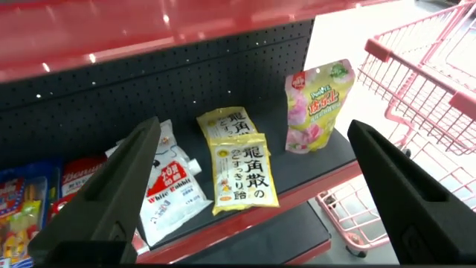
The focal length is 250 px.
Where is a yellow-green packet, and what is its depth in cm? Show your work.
Pixel: (243, 183)
Edge pixels: (213, 176), (270, 169)
Span in pixels = √((270 − 213)² + (176 − 169)²) = 57 px
Actual span ≈ 12.2 cm
Distance from the camera = focal length × actual span ÷ span in pixels = 250 × 12.2 ÷ 57 = 53.5 cm
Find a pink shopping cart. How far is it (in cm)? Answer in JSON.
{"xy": [417, 69], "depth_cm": 46.9}
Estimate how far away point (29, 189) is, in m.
0.484
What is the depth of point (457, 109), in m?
0.429
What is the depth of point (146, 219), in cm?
45.6
